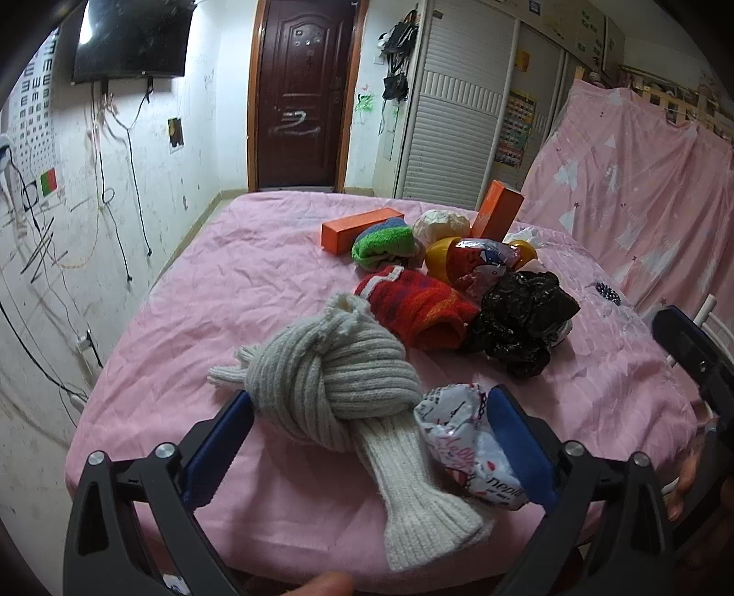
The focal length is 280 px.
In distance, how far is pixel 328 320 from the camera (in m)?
0.106

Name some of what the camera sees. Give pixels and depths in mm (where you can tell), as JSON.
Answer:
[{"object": "crumpled black plastic bag", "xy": [523, 317], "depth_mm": 145}, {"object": "knotted grey-white knit sock", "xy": [340, 404], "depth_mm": 100}, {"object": "pink curtain", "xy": [642, 174]}, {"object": "foil wrapper", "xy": [486, 262], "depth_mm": 211}, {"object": "white paper ball", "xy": [441, 225], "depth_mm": 238}, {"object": "green-blue sock", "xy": [386, 243], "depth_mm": 219}]

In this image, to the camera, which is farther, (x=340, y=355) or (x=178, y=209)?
(x=178, y=209)

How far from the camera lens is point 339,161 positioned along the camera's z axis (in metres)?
2.299

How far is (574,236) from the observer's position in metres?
1.205

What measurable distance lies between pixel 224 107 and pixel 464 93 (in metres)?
1.943

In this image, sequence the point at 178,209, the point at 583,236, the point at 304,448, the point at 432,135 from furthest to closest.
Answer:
the point at 432,135, the point at 178,209, the point at 583,236, the point at 304,448

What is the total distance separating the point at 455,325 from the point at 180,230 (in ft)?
6.325

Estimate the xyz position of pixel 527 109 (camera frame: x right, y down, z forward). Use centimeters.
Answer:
(132.7, -170.0, 161.2)

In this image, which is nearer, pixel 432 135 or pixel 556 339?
pixel 556 339

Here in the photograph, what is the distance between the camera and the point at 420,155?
5.945 feet

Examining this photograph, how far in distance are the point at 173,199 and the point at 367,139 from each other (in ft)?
5.572

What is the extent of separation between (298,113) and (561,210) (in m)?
2.211

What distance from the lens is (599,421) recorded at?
14.0cm

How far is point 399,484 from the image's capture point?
83 mm

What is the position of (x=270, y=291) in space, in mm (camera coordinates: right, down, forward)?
(-74, -16, 203)

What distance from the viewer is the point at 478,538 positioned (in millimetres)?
63

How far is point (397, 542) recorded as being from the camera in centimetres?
6.5
